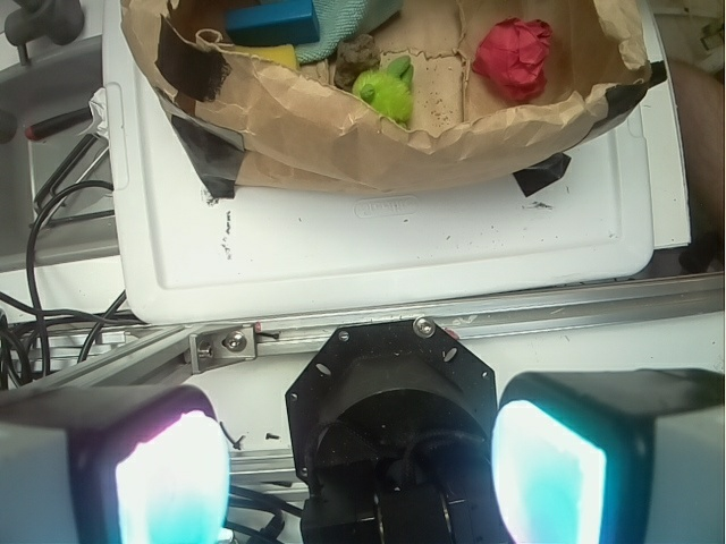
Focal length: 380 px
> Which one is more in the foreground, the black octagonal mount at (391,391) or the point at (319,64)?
The black octagonal mount at (391,391) is in front.
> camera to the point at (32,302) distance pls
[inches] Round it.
12 in or so.
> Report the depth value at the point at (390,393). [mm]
Close to 212 mm.
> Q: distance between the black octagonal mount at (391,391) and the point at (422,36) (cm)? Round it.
I'd say 27 cm.
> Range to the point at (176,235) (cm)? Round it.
Close to 30 cm.
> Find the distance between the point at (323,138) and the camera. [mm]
About 170 mm from the camera.
